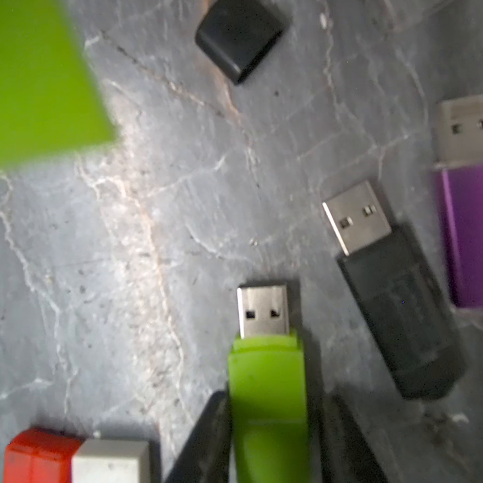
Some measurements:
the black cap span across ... 1.6 cm.
